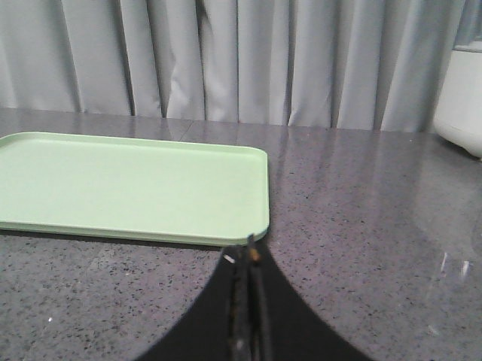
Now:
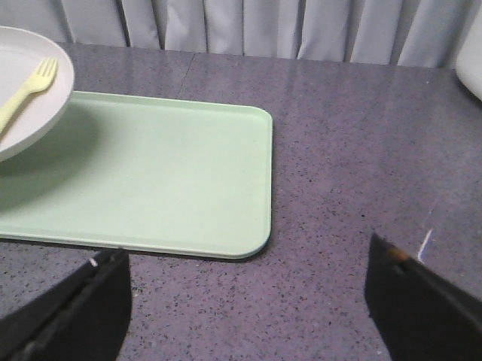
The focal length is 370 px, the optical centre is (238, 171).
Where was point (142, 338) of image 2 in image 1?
[131, 307]
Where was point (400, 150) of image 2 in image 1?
[392, 180]
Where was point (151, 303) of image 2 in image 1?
[142, 280]
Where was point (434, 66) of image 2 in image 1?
[415, 131]
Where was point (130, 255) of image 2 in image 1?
[123, 244]
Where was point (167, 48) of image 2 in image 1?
[168, 116]
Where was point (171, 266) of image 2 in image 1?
[166, 253]
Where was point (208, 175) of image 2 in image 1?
[206, 191]
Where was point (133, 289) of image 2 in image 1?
[124, 269]
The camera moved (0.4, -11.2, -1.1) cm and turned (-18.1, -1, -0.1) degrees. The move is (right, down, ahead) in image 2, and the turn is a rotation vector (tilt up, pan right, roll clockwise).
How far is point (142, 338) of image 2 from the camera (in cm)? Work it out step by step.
Same point in image 1: (131, 307)
Lens distortion: small
Without the rotation = (131, 307) rotated by (18.1, 1, 0.1) degrees = (144, 184)
Parallax in y = 184 - 338 = -154 px
Pixels from centre = 184 - 171 = 13 px
Depth = (focal length · move down - pixels from centre · move ahead) / parallax = (370 · (-11.2) - 13 · (-1.1)) / (-154) = (-4144 - (-14.3)) / (-154) = -4129.7 / (-154) = 26.8 cm
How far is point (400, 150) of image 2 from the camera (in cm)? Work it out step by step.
Same point in image 1: (392, 180)
Lens distortion: small
Without the rotation = (392, 180) rotated by (18.1, 1, 0.1) degrees = (407, 60)
Parallax in y = 60 - 150 = -90 px
Pixels from centre = 60 - 171 = -111 px
Depth = (focal length · move down - pixels from centre · move ahead) / parallax = (370 · (-11.2) - (-111) · (-1.1)) / (-90) = (-4144 - 122.1) / (-90) = -4266.1 / (-90) = 47.4 cm
